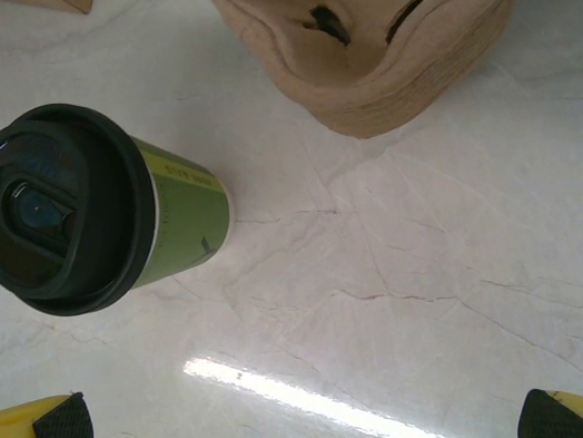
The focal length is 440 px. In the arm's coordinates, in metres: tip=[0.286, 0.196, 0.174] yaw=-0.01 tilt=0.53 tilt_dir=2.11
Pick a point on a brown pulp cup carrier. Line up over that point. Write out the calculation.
Brown pulp cup carrier: at (365, 54)
Spot straight below the gripper: (387, 307)
Error right in the image ≈ -0.002 m
Error up in the image ≈ 0.119 m
Image right, in the arm's axes = (cos(yaw), sin(yaw)) = (cos(-0.01), sin(-0.01)) = (1.000, -0.010)
Image up, in the arm's axes = (-sin(yaw), cos(yaw)) = (0.010, 1.000)
Move = error right × image right + error up × image up = -0.002 × (1.000, -0.010) + 0.119 × (0.010, 1.000) = (-0.001, 0.119) m
Goal = tip + move = (0.286, 0.196) + (-0.001, 0.119) = (0.285, 0.315) m
Length of the move = √((-0.001)² + 0.119²) = 0.119 m
Lined up to begin with (within 0.02 m)? 0.119 ≥ 0.02, so no
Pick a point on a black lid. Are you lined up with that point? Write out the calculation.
Black lid: at (61, 194)
Spot straight below the gripper: (387, 307)
Error right in the image ≈ -0.111 m
Error up in the image ≈ 0.057 m
Image right, in the arm's axes = (cos(yaw), sin(yaw)) = (cos(-0.01), sin(-0.01)) = (1.000, -0.010)
Image up, in the arm's axes = (-sin(yaw), cos(yaw)) = (0.010, 1.000)
Move = error right × image right + error up × image up = -0.111 × (1.000, -0.010) + 0.057 × (0.010, 1.000) = (-0.110, 0.058) m
Goal = tip + move = (0.286, 0.196) + (-0.110, 0.058) = (0.176, 0.254) m
Length of the move = √((-0.110)² + 0.058²) = 0.124 m
Lined up (within 0.02 m)? 0.124 ≥ 0.02, so no
